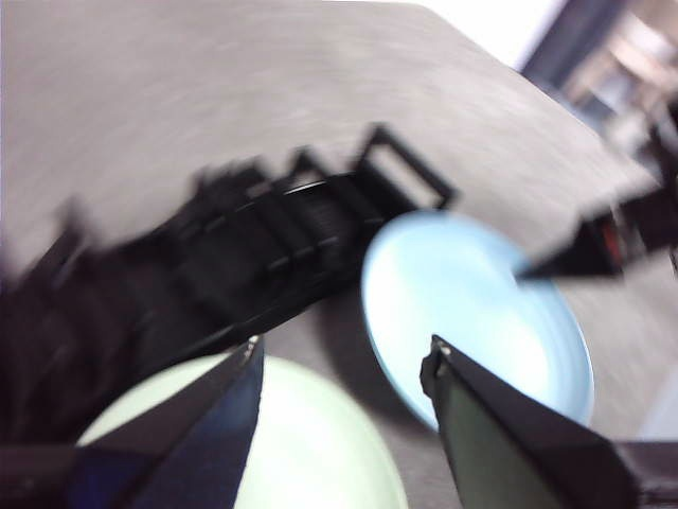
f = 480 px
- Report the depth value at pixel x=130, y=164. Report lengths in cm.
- about 45.5 cm
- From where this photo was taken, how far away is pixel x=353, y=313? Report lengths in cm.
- about 41.9 cm
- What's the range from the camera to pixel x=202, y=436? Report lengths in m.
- about 0.089 m
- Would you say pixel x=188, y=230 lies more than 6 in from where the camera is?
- yes
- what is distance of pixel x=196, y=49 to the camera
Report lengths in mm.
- about 631 mm
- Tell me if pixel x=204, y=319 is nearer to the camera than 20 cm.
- no
